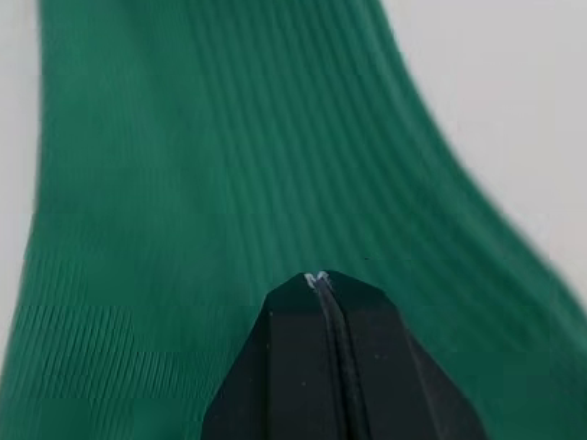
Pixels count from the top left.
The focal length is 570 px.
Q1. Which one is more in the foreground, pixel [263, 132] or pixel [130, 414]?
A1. Should be pixel [130, 414].

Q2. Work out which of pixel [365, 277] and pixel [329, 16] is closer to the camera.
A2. Pixel [365, 277], I think.

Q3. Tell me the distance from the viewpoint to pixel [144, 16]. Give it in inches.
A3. 5.4 inches.

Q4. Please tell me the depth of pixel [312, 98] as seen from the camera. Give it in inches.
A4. Estimated at 4.9 inches.

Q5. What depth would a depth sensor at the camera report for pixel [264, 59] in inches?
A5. 5.2 inches from the camera.

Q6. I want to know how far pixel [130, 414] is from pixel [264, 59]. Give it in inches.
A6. Just about 3.3 inches.

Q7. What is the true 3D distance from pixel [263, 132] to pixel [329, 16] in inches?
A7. Close to 1.3 inches.

